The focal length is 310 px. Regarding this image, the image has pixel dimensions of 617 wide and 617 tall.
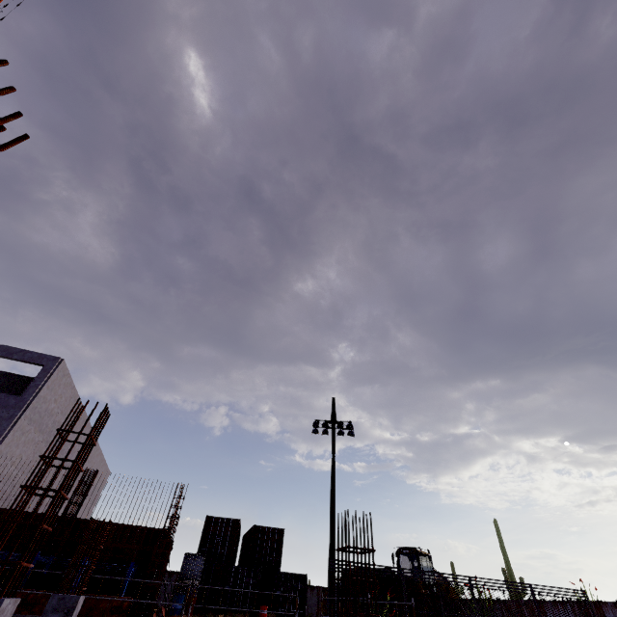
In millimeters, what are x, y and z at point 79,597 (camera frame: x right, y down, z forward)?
(-5250, 6621, 7074)

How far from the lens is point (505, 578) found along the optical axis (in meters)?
32.3

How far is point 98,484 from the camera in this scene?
1433 inches

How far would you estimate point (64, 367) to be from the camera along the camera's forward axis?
21.0m

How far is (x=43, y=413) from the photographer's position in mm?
20094

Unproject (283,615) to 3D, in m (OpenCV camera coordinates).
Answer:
(-1.58, 19.67, 19.77)

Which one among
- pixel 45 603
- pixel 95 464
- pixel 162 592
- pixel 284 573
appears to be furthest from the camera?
pixel 95 464

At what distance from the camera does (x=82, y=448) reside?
484 centimetres

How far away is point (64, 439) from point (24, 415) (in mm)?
18873

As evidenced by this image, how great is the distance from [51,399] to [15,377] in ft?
15.2

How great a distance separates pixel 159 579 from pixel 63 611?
35.5ft

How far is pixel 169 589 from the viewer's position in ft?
78.7

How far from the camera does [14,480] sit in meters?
19.0

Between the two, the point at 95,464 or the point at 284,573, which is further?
the point at 95,464

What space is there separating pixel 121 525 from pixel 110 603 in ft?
15.8

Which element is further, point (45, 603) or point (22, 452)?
point (22, 452)

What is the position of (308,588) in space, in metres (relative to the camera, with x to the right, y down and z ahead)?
(0.04, 24.40, 26.88)

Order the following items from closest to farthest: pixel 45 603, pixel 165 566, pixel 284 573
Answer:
pixel 45 603 < pixel 165 566 < pixel 284 573

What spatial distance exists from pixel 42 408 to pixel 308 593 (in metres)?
25.8

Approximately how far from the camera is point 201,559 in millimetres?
18469

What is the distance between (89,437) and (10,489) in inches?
869

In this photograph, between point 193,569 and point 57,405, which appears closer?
point 193,569

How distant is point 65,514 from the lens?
15.6m
